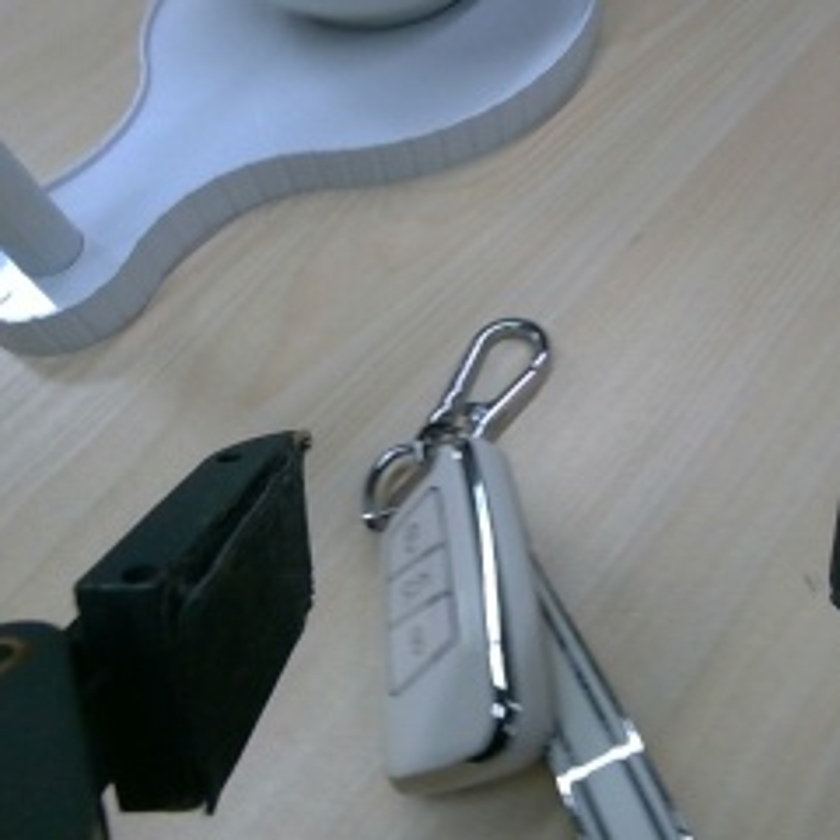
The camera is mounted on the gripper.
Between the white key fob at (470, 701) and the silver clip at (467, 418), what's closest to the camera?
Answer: The white key fob, I think.
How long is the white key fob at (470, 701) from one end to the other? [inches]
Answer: Around 2.6 inches long.
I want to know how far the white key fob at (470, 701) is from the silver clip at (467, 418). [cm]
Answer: Around 7.9 centimetres.
